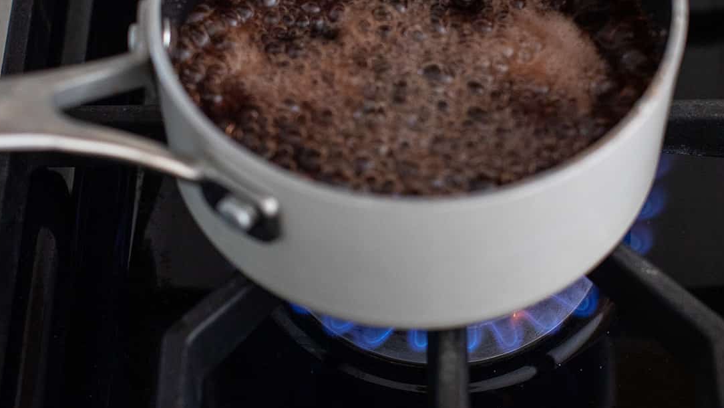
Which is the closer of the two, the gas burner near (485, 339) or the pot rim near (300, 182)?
The pot rim is closest.
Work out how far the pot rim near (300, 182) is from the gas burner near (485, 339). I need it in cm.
About 14.3 centimetres, straight-line.
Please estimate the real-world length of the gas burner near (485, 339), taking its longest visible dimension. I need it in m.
Roughly 0.123 metres.
